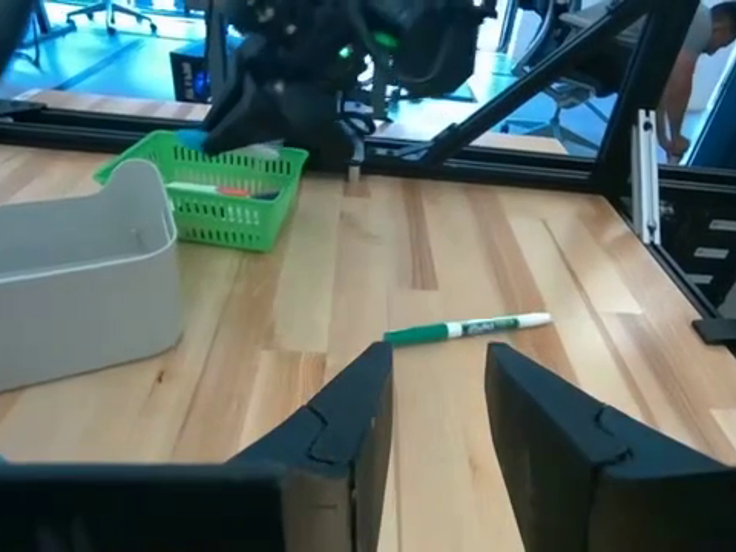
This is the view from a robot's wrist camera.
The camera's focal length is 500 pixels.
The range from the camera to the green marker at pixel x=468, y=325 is 37.5 centimetres.
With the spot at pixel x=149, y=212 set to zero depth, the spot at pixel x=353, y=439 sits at -32.1 centimetres.
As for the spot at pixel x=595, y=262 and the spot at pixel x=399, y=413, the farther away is the spot at pixel x=595, y=262.
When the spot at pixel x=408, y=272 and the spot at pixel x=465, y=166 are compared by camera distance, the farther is the spot at pixel x=465, y=166.
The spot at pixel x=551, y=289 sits 43.7 centimetres from the camera.
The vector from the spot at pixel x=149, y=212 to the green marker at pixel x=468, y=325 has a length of 25.7 centimetres.
